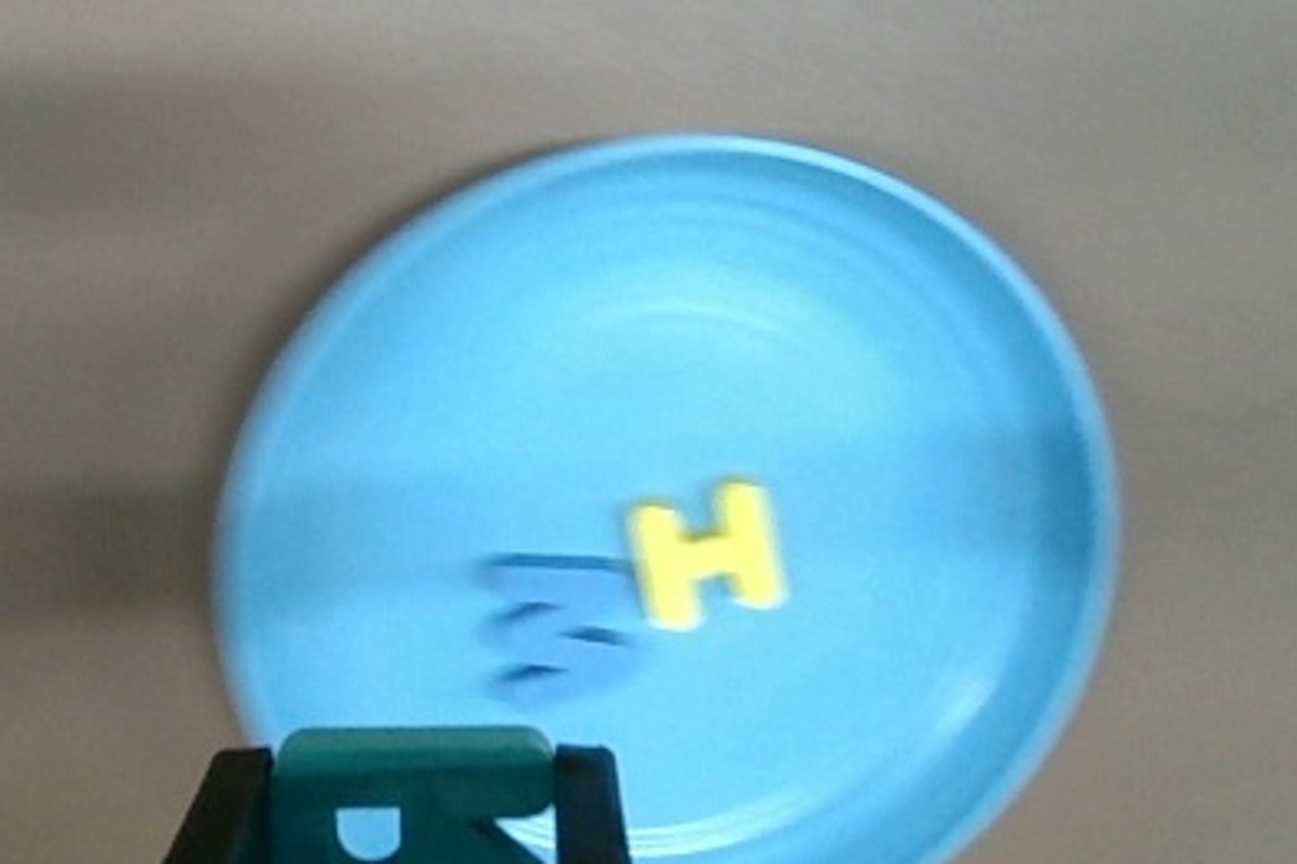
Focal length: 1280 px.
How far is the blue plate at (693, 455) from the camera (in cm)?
29.4
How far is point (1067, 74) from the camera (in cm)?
28.7
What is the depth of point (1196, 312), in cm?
30.4
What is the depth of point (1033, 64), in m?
0.286
